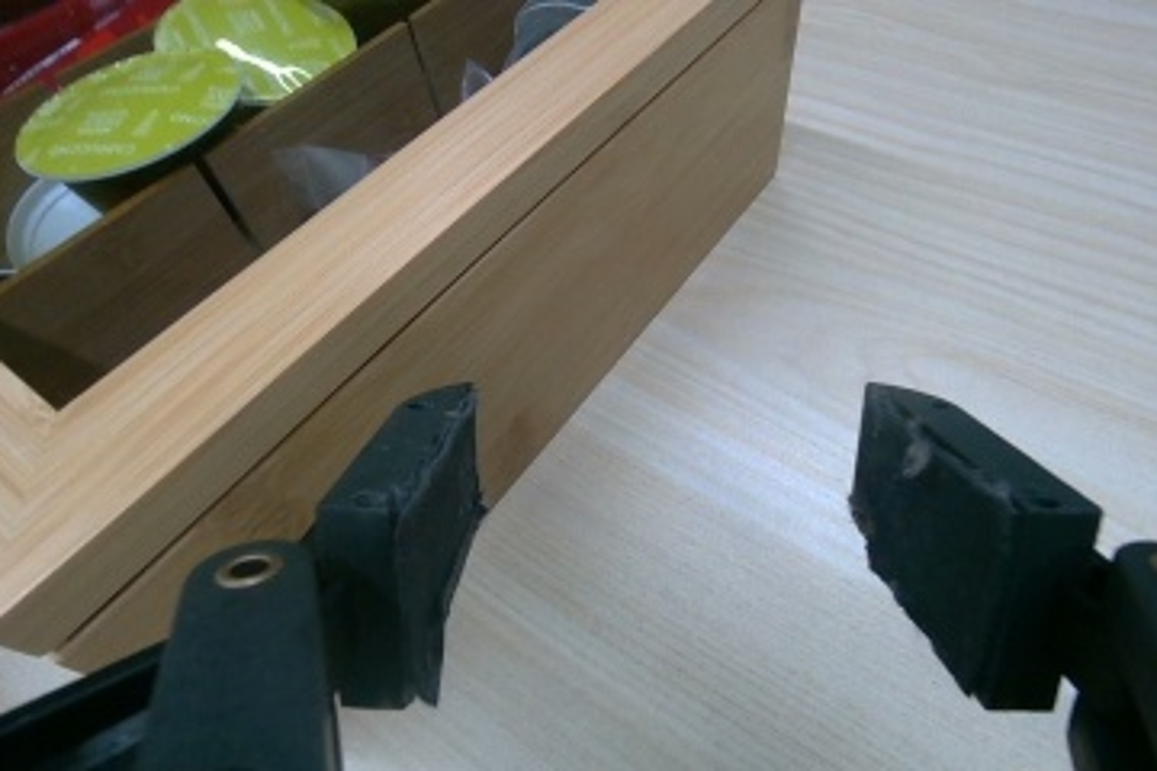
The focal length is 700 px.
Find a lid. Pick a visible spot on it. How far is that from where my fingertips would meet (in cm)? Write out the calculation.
Where the fingertips would meet: pixel (661, 425), depth: about 11.2 cm
Lid: pixel (149, 104), depth: about 16.2 cm
Ahead = object depth - fingertip depth = 16.2 - 11.2 = 5.0 cm
Right of the fingertips: about -11.6 cm
Down from the fingertips: about -7.2 cm
Total distance = sqrt(ahead^2 + right^2 + down^2) = sqrt(5.0^2 + (-11.6)^2 + (-7.2)^2) = 14.5 cm
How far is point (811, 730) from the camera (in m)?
0.15
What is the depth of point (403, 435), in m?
0.09
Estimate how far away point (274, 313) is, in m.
0.11
